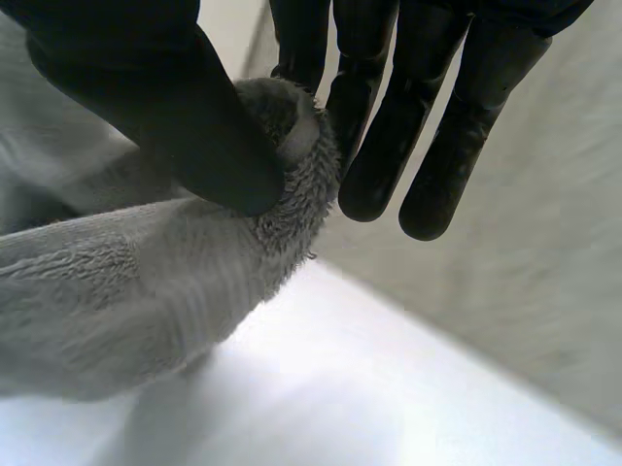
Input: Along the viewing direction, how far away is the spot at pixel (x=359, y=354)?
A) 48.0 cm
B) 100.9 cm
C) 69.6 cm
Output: A
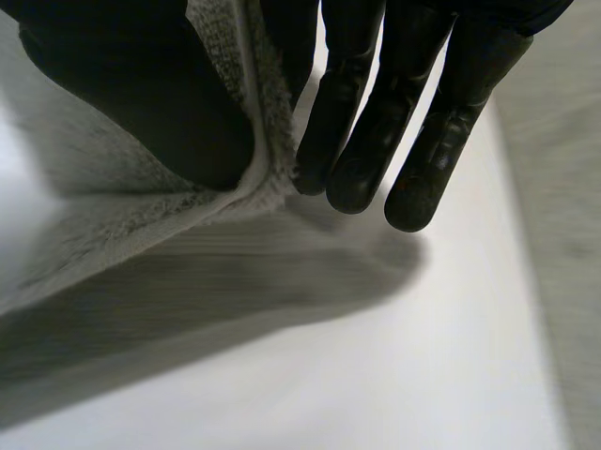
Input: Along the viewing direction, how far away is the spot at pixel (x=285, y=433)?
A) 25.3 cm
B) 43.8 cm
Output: A
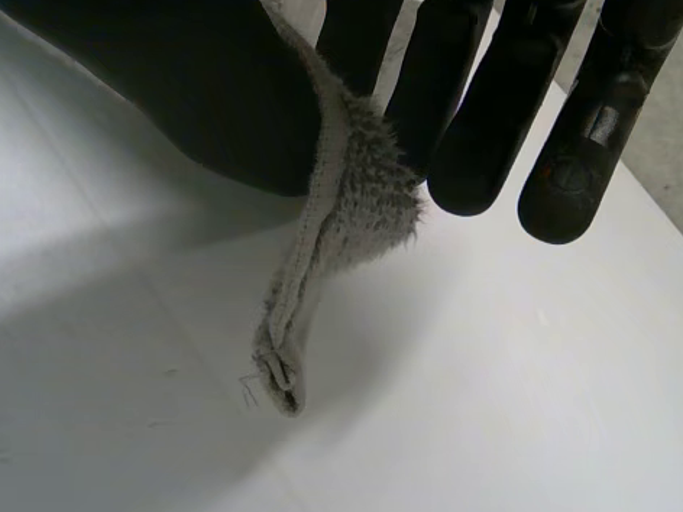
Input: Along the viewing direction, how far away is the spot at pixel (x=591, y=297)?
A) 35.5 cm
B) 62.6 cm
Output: A
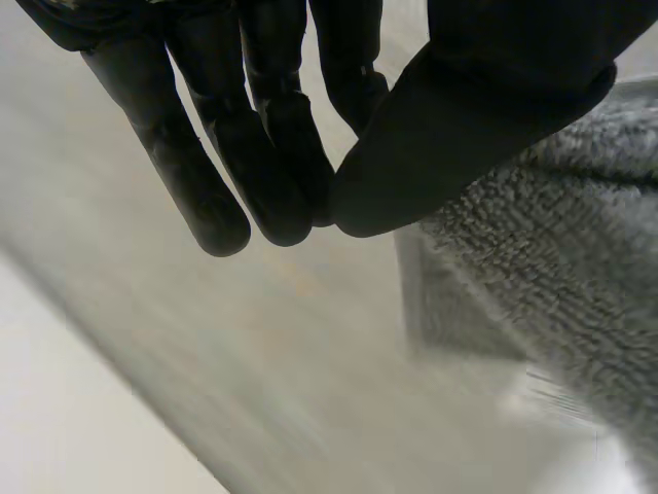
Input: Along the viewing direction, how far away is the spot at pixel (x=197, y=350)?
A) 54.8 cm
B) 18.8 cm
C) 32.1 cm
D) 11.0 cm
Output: A
